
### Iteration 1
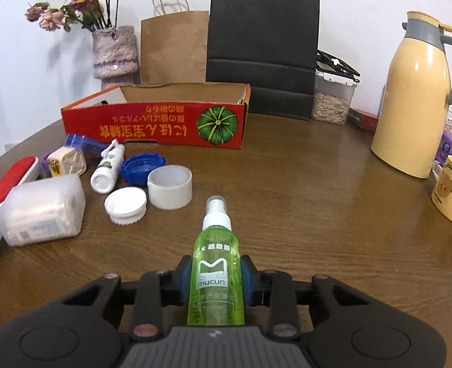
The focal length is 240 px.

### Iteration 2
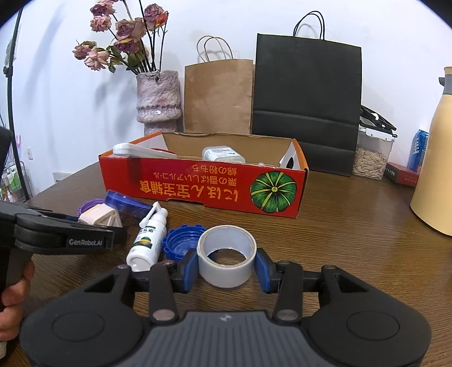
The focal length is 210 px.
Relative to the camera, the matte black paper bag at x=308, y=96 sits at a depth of forty centimetres.
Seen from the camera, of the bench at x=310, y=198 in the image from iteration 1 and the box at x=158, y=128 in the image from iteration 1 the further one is the box.
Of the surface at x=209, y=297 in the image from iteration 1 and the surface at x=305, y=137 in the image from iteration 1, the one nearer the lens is the surface at x=209, y=297 in the image from iteration 1.
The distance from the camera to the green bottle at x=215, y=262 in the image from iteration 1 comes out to twelve centimetres.
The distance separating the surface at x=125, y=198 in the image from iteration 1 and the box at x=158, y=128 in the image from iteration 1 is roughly sixteen centimetres.
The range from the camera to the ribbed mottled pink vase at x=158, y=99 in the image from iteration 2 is forty-eight centimetres.
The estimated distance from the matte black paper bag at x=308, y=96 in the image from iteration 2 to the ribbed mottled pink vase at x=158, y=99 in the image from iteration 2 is thirty-seven centimetres.
